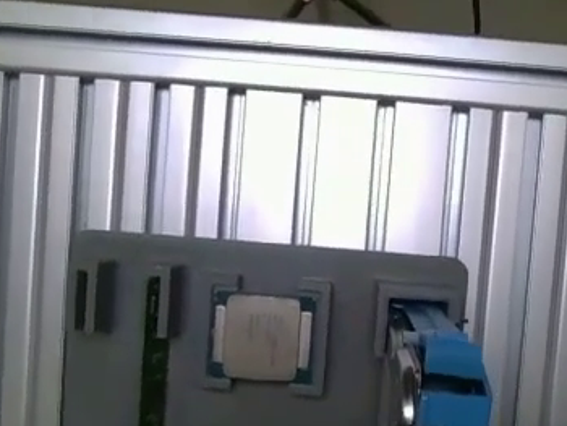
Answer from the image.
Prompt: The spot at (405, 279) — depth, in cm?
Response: 32.2 cm

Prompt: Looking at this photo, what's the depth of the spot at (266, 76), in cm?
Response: 34.1 cm

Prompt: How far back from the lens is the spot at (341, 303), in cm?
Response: 32.4 cm

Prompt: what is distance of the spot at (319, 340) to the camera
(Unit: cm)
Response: 31.6 cm

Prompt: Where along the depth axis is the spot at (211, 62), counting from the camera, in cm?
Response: 34.5 cm

